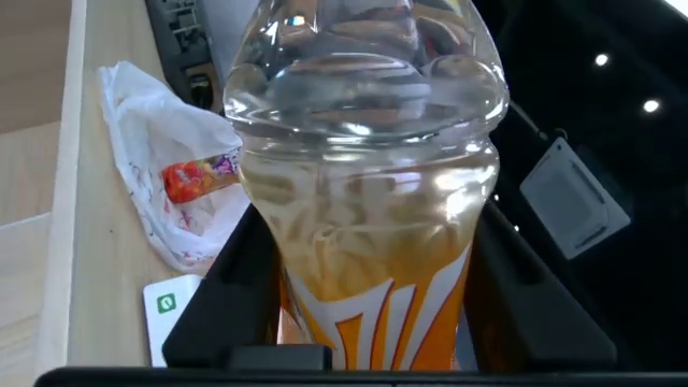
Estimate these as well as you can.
Distance of the surface at (60, 257) from the lens?
A: 21.9 in
B: 11.2 in
Answer: B: 11.2 in
Distance of the surface at (145, 359) from the lens?
A: 13.3 in
B: 25.9 in
Answer: A: 13.3 in
Distance of the surface at (30, 147) from the lens?
A: 38.3 in
B: 78.7 in
C: 161.6 in
Answer: A: 38.3 in
Distance of the surface at (77, 59) from the lens?
A: 16.7 in
B: 25.0 in
Answer: A: 16.7 in
Distance of the surface at (42, 123) from the lens?
A: 40.2 in
B: 26.6 in
C: 60.9 in
D: 92.1 in
Answer: A: 40.2 in
Distance of the surface at (41, 343) from the lens?
A: 2.4 in
B: 19.3 in
C: 4.8 in
D: 9.6 in
Answer: D: 9.6 in
